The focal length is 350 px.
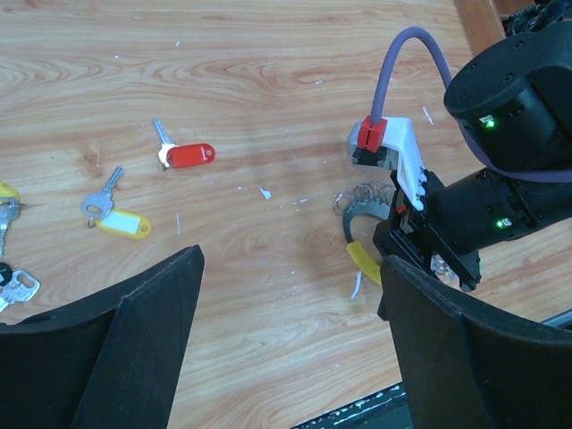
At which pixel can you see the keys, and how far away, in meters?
(188, 155), 0.350 meters

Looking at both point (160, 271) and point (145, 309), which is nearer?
point (145, 309)

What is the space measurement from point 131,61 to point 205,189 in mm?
156

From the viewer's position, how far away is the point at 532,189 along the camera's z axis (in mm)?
231

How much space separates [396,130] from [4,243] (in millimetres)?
333

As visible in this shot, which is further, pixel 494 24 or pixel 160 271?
pixel 494 24

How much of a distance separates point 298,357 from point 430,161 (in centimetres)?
28.9

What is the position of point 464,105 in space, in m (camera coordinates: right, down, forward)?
(0.100, -0.065, 0.200)

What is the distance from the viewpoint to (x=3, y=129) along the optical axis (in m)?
0.31

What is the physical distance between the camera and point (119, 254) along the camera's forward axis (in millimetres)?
315

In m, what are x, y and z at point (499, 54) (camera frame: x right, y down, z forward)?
(0.122, -0.096, 0.202)

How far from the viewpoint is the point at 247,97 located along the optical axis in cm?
38.8

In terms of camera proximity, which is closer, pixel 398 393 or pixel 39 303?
pixel 39 303

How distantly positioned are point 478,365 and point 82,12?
450 millimetres

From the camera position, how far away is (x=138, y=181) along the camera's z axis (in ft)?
1.09

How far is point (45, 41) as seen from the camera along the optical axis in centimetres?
33.7

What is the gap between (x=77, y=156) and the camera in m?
0.32

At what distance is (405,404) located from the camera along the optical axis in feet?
1.19
